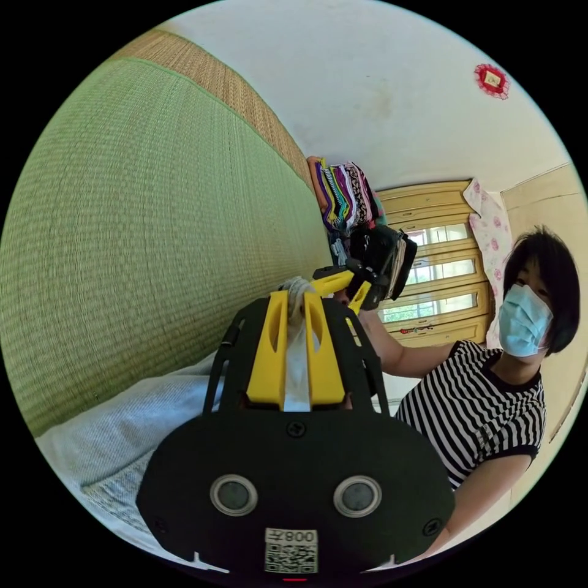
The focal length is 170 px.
> Estimate how far from the lens pixel (233, 380) is. In inches, please.
Relative to the camera, pixel (233, 380) sits at a depth of 2.6 inches.
> Which of the two, pixel (400, 383) or pixel (371, 218), is further from the camera?
Of pixel (400, 383) and pixel (371, 218), the more remote from the camera is pixel (400, 383).
> Pixel (262, 400) — depth, in inches?
The camera is separated from pixel (262, 400) by 2.4 inches.
